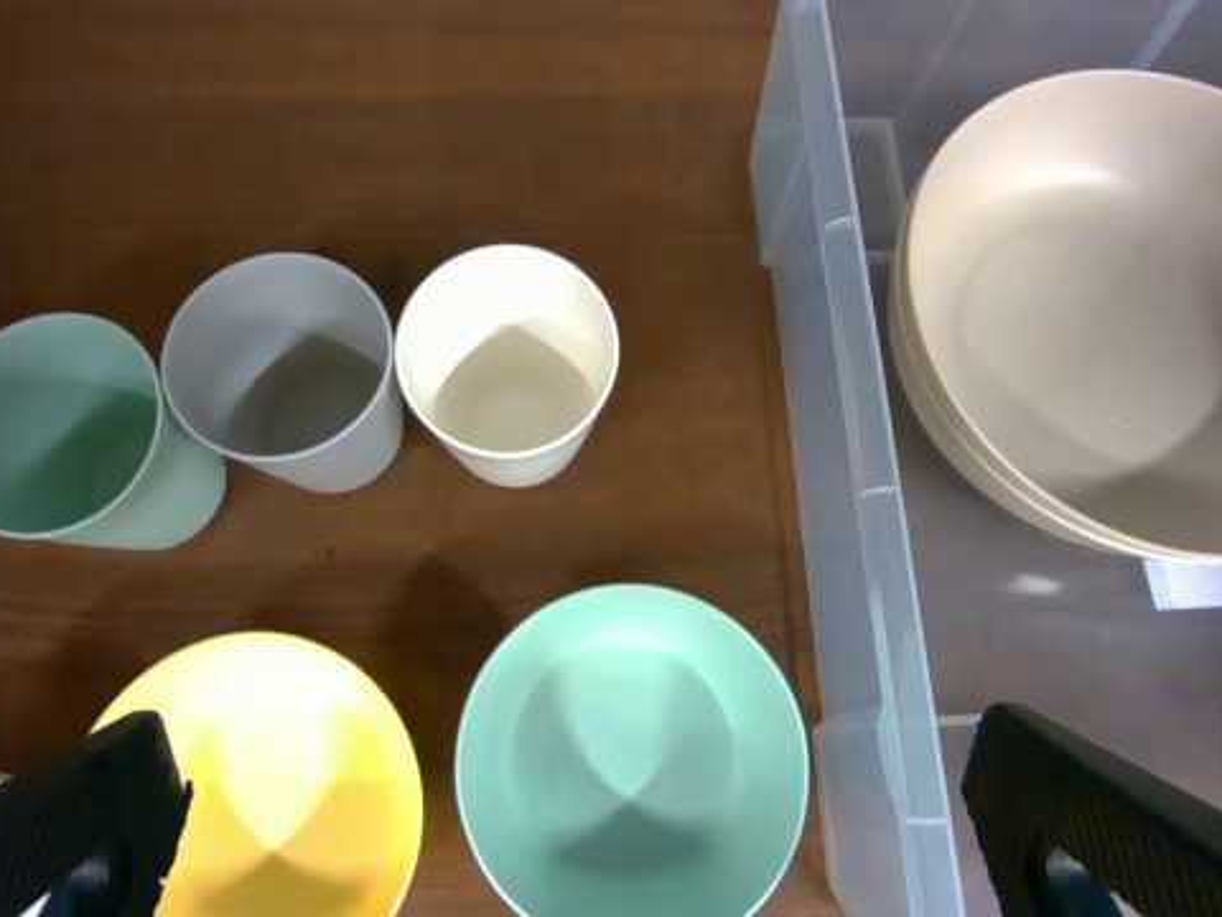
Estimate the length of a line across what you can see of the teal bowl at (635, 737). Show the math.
True span: about 12.3 cm
Opposite edges: (456, 751), (805, 751)
Span in the image = 805 - 456 = 349 px
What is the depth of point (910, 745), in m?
0.201
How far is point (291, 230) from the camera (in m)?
0.390
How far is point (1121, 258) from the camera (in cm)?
38.4
